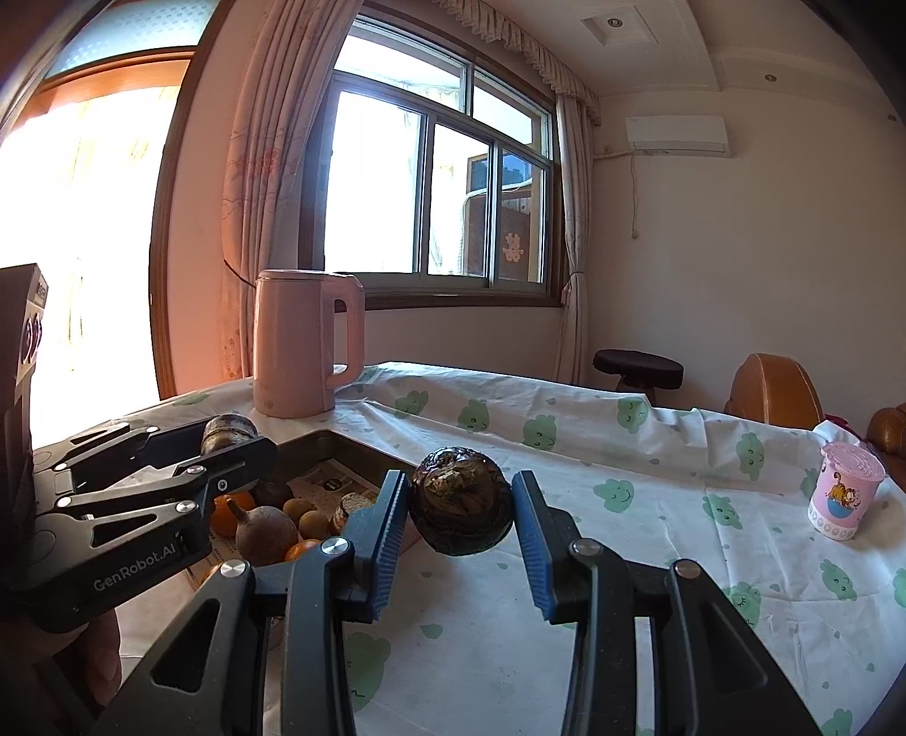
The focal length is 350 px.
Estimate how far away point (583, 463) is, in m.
0.377
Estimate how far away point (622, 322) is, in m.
2.295
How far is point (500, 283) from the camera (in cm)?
195.6
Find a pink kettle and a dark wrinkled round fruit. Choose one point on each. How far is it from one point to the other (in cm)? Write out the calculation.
Pink kettle: at (294, 384), depth ≈ 46.4 cm
Dark wrinkled round fruit: at (460, 496), depth ≈ 10.7 cm
Difference in the image plane ≈ 24.0 cm
Depth difference = 46.4 − 10.7 = 35.7 cm
Total distance = √(difference in the image plane² + depth difference²) = √(24.0² + 35.7²) = 43.0 cm
